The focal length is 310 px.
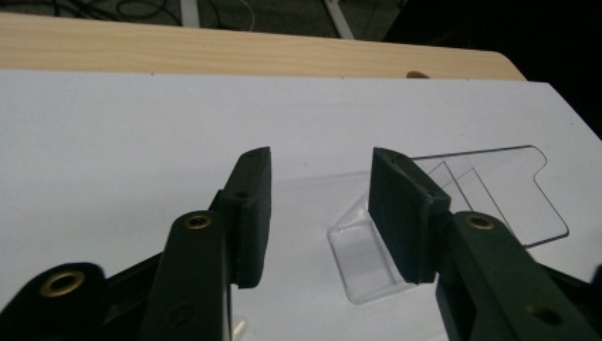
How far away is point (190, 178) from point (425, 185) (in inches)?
7.71

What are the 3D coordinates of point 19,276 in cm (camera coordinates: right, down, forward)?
(-16.3, 6.1, 17.7)

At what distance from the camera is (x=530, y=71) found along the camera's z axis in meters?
0.922

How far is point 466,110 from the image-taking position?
0.393 metres

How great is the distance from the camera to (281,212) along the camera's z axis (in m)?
0.246

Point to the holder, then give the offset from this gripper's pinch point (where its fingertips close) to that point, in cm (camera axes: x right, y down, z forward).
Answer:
(489, 189), offset (12.6, 0.6, 10.7)

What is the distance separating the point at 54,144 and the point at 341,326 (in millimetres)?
243

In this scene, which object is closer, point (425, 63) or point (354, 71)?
point (354, 71)

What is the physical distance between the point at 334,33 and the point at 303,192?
1424 millimetres

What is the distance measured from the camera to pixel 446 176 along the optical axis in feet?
0.643

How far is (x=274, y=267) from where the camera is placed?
222 mm

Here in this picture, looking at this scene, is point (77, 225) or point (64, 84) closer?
point (77, 225)

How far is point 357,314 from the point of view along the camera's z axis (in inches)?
8.69

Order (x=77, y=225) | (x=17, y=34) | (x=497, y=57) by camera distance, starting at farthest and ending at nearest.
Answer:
(x=497, y=57) → (x=17, y=34) → (x=77, y=225)

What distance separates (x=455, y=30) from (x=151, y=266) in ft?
4.638

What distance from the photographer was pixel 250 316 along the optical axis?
0.658ft

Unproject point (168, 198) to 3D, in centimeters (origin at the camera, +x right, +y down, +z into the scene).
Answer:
(-9.8, 2.0, 22.6)

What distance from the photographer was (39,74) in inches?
9.72
